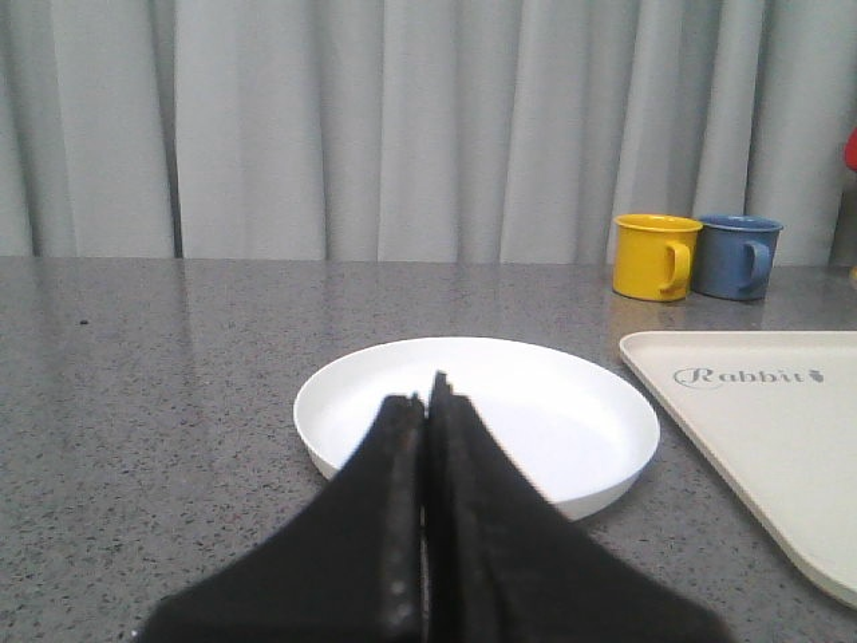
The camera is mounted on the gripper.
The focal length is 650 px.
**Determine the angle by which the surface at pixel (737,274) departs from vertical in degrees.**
8°

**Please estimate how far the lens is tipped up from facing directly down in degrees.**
71°

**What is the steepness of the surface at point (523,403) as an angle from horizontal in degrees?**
8°

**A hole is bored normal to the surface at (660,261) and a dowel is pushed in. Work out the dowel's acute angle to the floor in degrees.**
4°

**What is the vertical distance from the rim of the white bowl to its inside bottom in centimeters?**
2 cm

